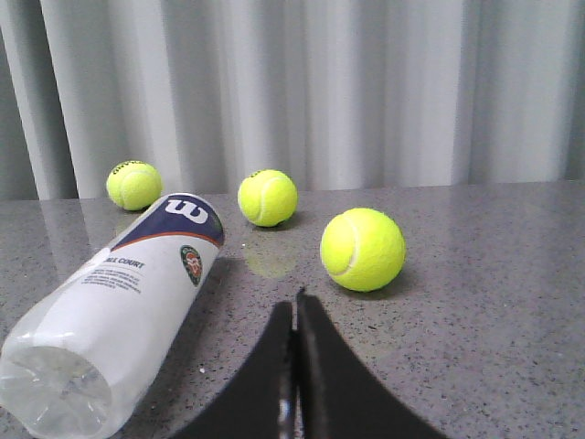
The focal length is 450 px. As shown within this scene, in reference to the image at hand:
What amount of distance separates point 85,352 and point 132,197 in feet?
1.290

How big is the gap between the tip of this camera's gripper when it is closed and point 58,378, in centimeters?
15.4

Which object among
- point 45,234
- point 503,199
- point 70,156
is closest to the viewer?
point 45,234

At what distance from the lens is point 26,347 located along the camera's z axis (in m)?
0.208

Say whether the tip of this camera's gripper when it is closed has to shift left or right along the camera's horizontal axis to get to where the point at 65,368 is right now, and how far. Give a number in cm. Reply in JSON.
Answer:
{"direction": "left", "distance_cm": 10.7}

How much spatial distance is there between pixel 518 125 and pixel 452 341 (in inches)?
18.12

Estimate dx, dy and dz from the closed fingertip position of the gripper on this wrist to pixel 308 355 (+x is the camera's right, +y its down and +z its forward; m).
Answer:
(0.001, -0.004, -0.030)

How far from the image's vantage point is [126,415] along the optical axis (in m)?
0.220

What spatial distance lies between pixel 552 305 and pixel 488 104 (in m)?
0.398

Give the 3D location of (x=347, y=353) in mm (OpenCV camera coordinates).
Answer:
(11, 27, 86)

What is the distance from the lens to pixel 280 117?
653 millimetres

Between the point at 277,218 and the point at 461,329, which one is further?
the point at 277,218

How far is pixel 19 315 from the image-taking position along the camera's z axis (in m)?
0.357

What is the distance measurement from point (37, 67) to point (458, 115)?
0.594 metres

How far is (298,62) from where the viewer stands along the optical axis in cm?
63.8

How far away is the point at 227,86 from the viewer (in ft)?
2.142

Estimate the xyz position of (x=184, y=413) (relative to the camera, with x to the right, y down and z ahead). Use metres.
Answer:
(-0.057, 0.111, 0.245)

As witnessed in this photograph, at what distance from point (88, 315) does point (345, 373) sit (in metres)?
0.180

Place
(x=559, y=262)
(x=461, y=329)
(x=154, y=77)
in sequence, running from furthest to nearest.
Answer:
1. (x=154, y=77)
2. (x=559, y=262)
3. (x=461, y=329)

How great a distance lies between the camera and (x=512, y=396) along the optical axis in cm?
24.5

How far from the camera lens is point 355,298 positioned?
351 millimetres

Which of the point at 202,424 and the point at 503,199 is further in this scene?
the point at 503,199

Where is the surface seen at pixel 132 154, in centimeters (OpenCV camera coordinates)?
(-24.0, -8.4, 69.4)

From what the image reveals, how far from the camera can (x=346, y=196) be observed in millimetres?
626

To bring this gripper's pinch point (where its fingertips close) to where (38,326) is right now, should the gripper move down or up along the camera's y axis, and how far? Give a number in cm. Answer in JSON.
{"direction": "down", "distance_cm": 2.4}

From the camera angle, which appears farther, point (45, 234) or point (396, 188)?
point (396, 188)

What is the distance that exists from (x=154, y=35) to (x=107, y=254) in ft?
1.373
